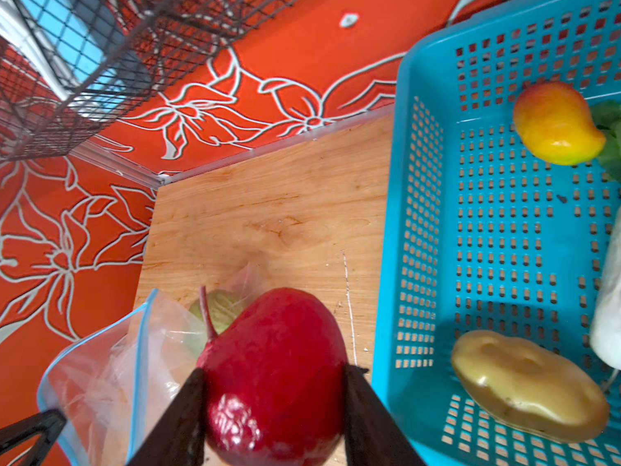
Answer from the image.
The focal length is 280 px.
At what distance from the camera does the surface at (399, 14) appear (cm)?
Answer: Approximately 31.1 cm
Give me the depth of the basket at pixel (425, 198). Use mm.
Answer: Approximately 310 mm
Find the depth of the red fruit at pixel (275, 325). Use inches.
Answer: Approximately 3.5 in
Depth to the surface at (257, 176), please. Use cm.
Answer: Approximately 52.4 cm
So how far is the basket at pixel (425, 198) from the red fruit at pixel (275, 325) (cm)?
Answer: Approximately 26.4 cm
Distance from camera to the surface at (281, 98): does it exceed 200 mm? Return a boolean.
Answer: True
